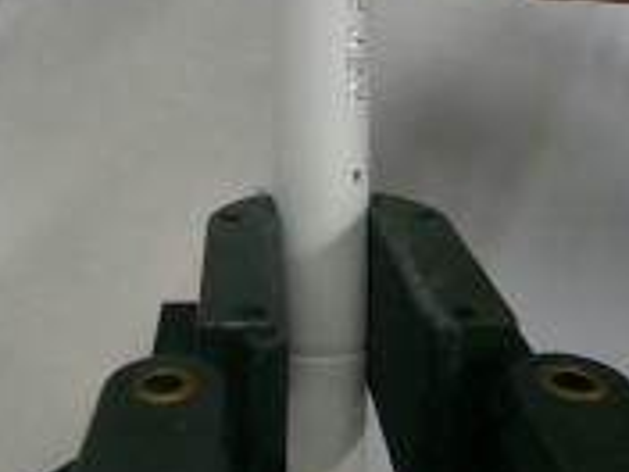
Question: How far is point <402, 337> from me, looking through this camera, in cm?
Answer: 7.8 centimetres

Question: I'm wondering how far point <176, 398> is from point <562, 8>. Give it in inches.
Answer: 11.3 inches

